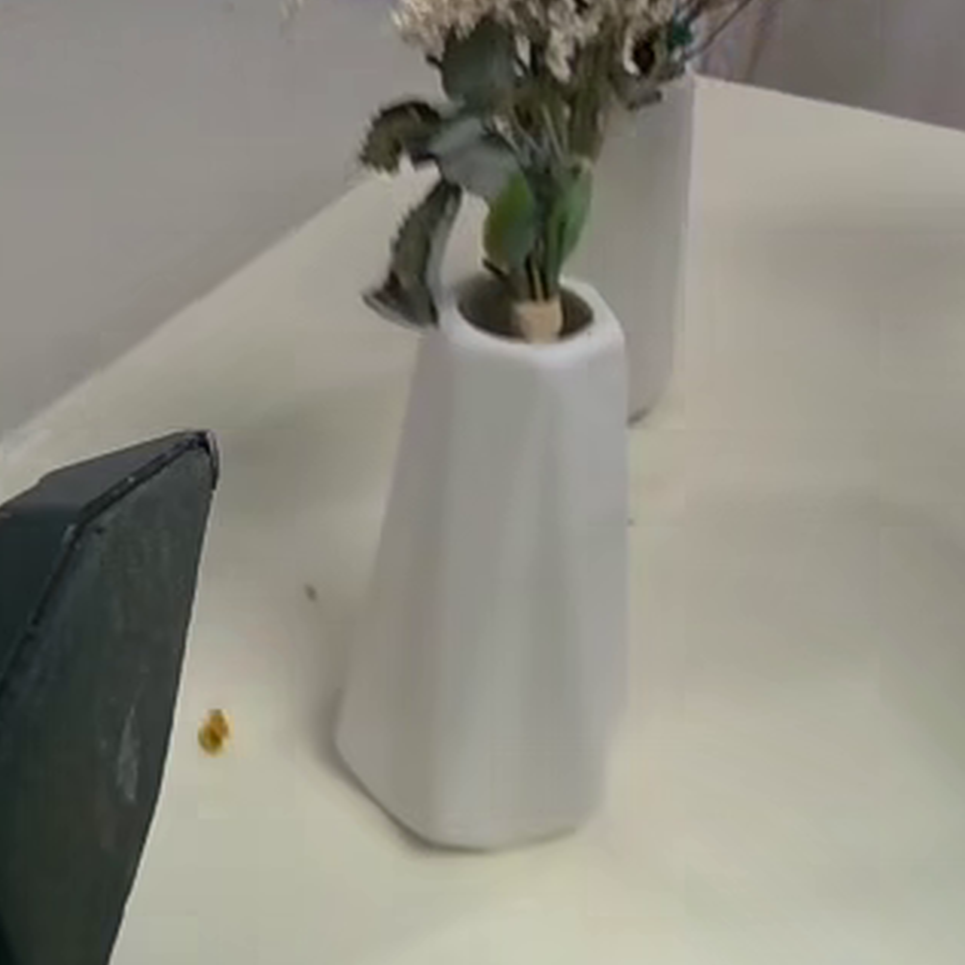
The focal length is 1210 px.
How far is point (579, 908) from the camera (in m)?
0.299
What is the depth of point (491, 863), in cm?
30.7
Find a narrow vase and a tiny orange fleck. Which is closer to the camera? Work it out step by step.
Narrow vase: pixel (491, 579), depth ≈ 27.9 cm
Tiny orange fleck: pixel (214, 732), depth ≈ 33.5 cm
Comparison: 27.9 < 33.5
Answer: narrow vase
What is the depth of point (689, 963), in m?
0.289
